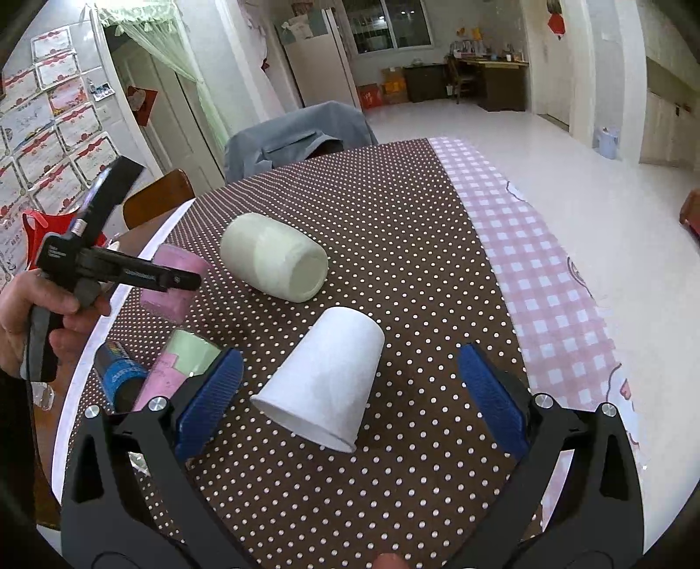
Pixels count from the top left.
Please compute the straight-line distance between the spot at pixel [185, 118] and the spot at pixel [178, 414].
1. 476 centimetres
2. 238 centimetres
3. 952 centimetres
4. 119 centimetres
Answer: 2
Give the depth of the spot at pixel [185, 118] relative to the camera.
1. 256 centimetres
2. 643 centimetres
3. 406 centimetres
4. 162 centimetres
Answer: 4
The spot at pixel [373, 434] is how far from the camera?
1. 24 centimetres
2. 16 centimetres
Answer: 2
